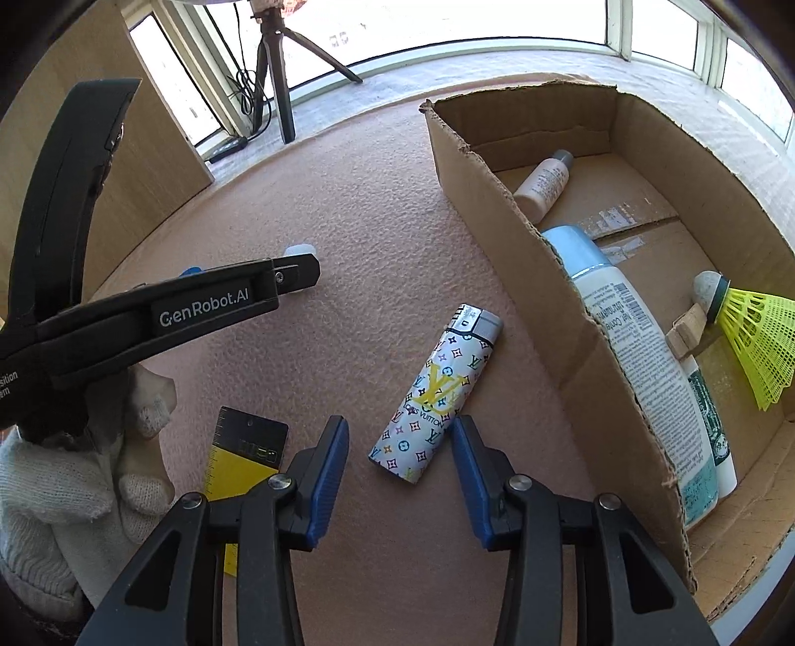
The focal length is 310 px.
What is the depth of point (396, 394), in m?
0.138
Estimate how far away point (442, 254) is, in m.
0.164
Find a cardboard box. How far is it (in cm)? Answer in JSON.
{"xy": [572, 308], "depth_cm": 7.7}
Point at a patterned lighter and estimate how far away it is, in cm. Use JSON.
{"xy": [436, 393], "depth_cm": 12.2}
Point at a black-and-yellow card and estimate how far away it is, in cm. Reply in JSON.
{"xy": [244, 457], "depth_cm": 14.1}
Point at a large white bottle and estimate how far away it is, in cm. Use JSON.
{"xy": [641, 358], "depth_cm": 8.5}
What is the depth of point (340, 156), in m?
0.234
